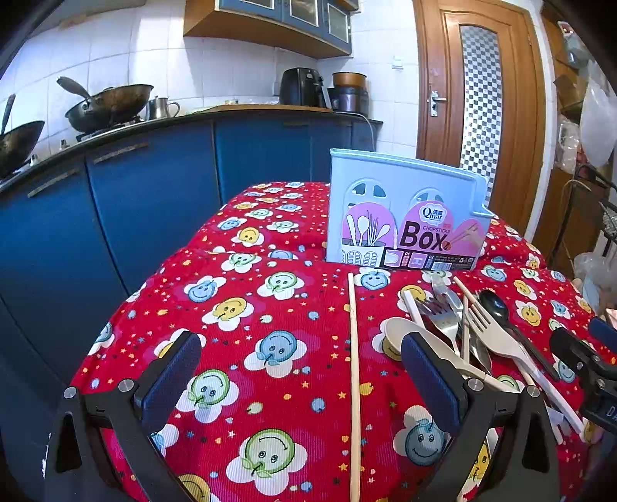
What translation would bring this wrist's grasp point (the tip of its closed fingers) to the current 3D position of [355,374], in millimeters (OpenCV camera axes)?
(33, 33, 4)

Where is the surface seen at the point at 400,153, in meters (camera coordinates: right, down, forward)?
(0.660, -0.751, 1.394)

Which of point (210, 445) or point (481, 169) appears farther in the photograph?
point (481, 169)

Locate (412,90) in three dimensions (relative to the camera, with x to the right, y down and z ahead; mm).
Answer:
(703, -1117, 1113)

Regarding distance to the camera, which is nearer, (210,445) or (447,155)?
(210,445)

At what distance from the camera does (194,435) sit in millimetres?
97

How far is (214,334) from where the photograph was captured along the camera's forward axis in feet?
0.537

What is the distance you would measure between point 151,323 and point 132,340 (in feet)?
0.079

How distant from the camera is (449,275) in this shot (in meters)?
0.221

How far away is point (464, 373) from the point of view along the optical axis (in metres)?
0.114

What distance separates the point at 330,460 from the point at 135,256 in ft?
2.163

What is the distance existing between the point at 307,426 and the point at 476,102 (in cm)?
167.8

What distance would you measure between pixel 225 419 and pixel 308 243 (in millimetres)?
225

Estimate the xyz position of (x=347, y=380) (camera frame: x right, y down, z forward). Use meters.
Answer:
(0.027, 0.071, 0.133)

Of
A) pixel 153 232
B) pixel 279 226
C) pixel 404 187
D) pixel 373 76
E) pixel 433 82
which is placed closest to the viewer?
pixel 404 187

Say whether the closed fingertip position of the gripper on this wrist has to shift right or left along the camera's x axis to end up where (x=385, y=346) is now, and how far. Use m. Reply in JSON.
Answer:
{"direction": "right", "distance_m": 0.058}

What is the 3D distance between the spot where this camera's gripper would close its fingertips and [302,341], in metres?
0.035

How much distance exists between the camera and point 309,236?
297mm

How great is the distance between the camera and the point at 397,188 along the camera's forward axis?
0.195 meters

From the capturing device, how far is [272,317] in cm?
18.0

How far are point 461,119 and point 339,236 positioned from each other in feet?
4.847

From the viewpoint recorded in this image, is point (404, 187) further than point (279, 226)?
No

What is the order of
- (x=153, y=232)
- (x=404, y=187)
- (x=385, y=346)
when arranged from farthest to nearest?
1. (x=153, y=232)
2. (x=404, y=187)
3. (x=385, y=346)

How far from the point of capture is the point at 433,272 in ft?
0.744

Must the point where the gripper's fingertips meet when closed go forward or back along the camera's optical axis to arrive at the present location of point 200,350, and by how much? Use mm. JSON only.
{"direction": "back", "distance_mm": 25}

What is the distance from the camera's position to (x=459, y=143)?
1.096m

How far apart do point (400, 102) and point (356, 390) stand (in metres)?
1.685
